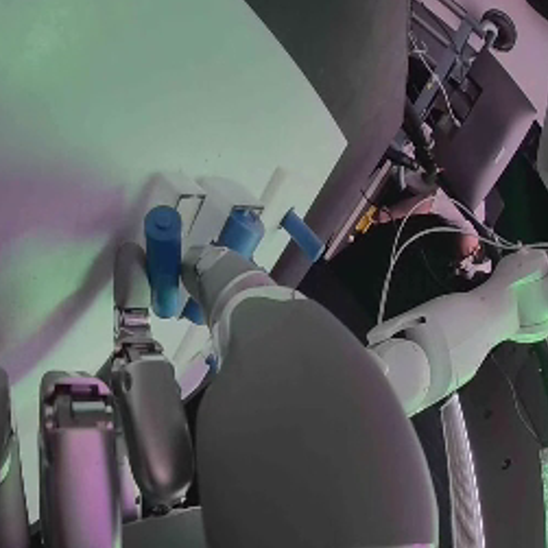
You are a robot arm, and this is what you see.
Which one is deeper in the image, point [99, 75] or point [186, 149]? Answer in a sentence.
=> Point [186, 149] is more distant.
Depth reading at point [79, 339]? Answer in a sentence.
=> The camera is 12.0cm from point [79, 339].
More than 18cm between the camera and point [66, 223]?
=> No
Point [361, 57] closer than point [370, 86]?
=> Yes
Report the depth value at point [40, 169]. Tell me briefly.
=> About 6.4cm.
